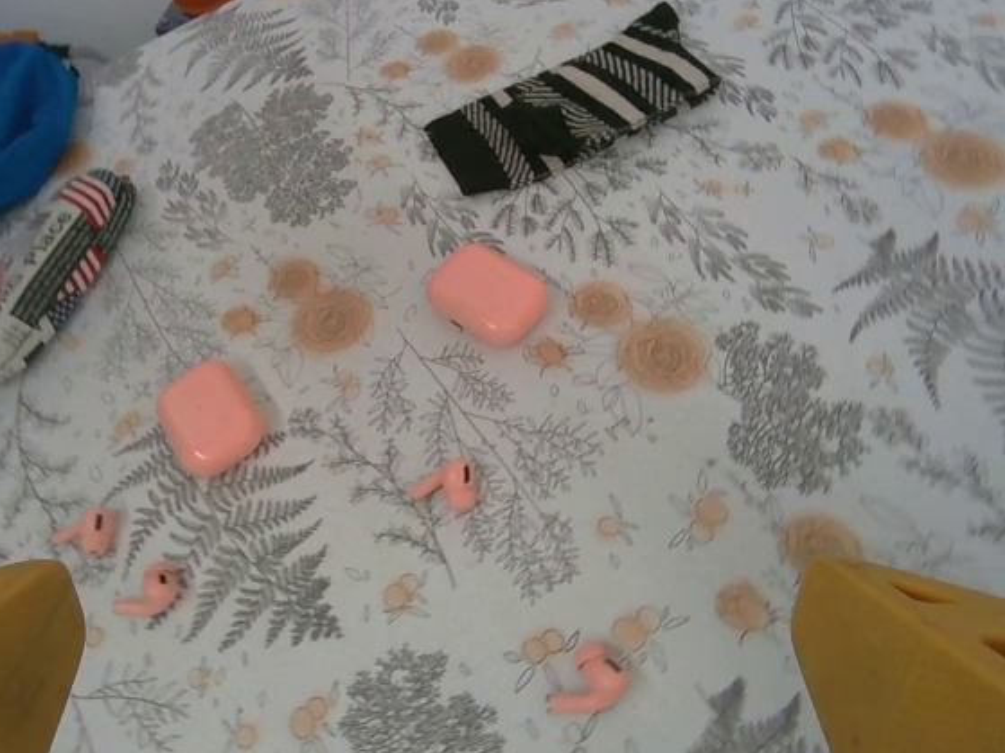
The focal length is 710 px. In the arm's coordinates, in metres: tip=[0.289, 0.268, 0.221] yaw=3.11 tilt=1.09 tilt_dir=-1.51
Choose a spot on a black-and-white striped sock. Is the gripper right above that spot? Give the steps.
Black-and-white striped sock: at (576, 97)
Spot straight below the gripper: (540, 749)
Error right in the picture ≈ 0.054 m
Error up in the picture ≈ 0.343 m
Picture right, in the arm's axes = (cos(yaw), sin(yaw)) = (cos(3.11), sin(3.11)) = (-1.000, 0.032)
Picture up, in the arm's axes = (-sin(yaw), cos(yaw)) = (-0.032, -1.000)
Move = error right × picture right + error up × picture up = 0.054 × (-1.000, 0.032) + 0.343 × (-0.032, -1.000) = (-0.065, -0.341) m
Goal = tip + move = (0.289, 0.268) + (-0.065, -0.341) = (0.224, -0.073) m
Length of the move = √((-0.065)² + (-0.341)²) = 0.347 m
Lined up (within 0.02 m)? 0.347 ≥ 0.02, so no
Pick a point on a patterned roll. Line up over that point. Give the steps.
Patterned roll: at (45, 277)
Spot straight below the gripper: (540, 749)
Error right in the picture ≈ -0.264 m
Error up in the picture ≈ 0.242 m
Picture right, in the arm's axes = (cos(yaw), sin(yaw)) = (cos(3.11), sin(3.11)) = (-1.000, 0.032)
Picture up, in the arm's axes = (-sin(yaw), cos(yaw)) = (-0.032, -1.000)
Move = error right × picture right + error up × picture up = -0.264 × (-1.000, 0.032) + 0.242 × (-0.032, -1.000) = (0.256, -0.250) m
Goal = tip + move = (0.289, 0.268) + (0.256, -0.250) = (0.545, 0.018) m
Length of the move = √(0.256² + (-0.250)²) = 0.358 m
Lined up to begin with (within 0.02 m)? 0.358 ≥ 0.02, so no
